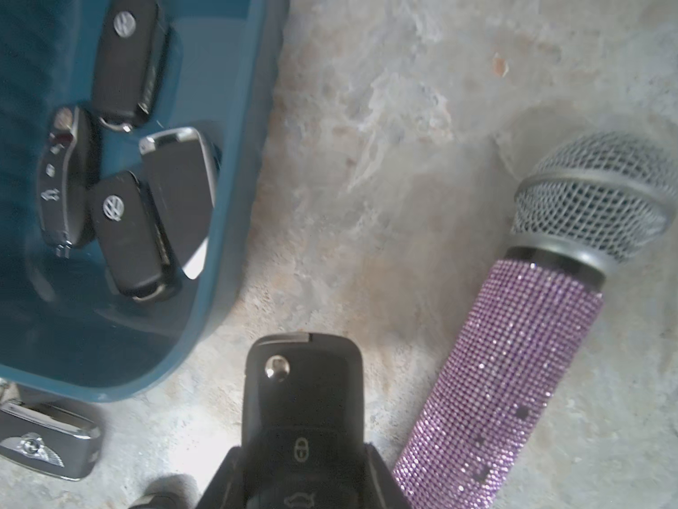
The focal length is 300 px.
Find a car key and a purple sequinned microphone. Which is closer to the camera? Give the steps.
Car key: at (68, 163), depth ≈ 17.5 cm
Purple sequinned microphone: at (597, 195), depth ≈ 11.2 cm
Depths: 11.2 < 17.5
Closer to the camera: purple sequinned microphone
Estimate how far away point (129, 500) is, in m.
0.193
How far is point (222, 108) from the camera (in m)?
0.180
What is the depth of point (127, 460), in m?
0.193
